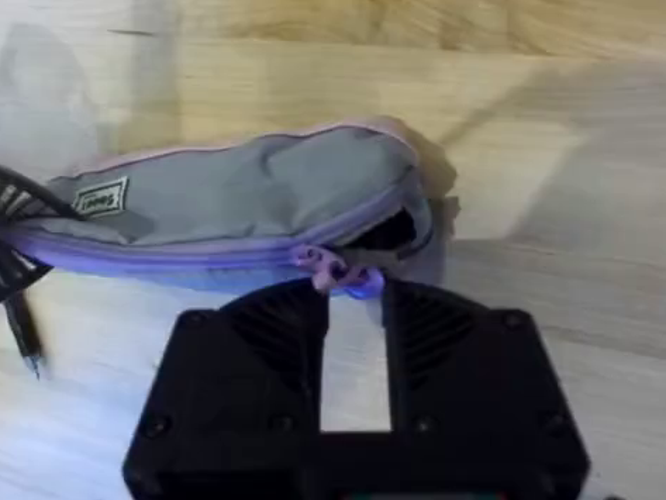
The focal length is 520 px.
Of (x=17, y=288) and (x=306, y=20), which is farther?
(x=306, y=20)

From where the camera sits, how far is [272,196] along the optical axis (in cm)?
22.3

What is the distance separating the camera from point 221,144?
0.984 feet

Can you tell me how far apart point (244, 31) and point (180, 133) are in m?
0.071

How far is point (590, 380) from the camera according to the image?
261 millimetres

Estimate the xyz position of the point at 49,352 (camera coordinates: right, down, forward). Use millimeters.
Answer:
(-204, 74, 379)

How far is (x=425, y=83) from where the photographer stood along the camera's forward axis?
0.260 metres

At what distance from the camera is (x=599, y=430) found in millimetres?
265

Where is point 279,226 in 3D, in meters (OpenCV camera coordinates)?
(-0.022, -0.010, 0.215)

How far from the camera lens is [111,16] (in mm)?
312

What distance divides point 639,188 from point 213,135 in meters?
0.228

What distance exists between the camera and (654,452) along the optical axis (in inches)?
10.14

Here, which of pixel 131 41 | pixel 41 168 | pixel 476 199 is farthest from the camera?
pixel 41 168

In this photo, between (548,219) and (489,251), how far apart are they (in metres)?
0.033

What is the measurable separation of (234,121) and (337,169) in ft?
0.341

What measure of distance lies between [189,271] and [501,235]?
0.154 metres

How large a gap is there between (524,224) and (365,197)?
0.094 metres

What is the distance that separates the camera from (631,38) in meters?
0.228

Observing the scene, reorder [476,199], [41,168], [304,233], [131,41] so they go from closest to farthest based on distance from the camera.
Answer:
[304,233], [476,199], [131,41], [41,168]

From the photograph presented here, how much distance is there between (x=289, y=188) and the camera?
224mm

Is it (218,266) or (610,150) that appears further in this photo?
(610,150)

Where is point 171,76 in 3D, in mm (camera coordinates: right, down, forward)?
(-96, -103, 306)

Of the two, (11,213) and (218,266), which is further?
(11,213)
